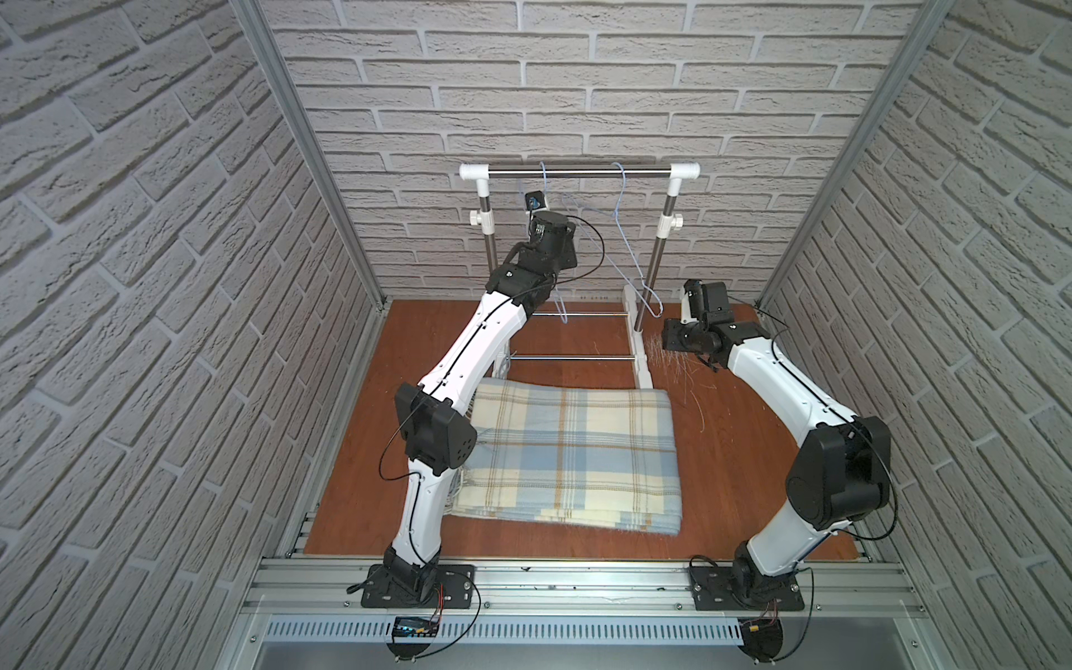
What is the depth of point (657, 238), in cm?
85.4
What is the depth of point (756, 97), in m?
0.833
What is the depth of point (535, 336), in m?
1.145
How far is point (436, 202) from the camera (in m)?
1.017
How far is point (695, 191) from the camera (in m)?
0.995
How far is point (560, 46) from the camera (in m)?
0.762
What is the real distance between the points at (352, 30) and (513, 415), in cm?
82.0
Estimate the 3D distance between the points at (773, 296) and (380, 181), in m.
1.137
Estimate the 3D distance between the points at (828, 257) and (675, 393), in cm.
49.7
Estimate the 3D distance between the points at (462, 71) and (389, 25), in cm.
14.0
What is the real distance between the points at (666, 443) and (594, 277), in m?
0.531
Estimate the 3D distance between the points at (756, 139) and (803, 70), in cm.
13.9
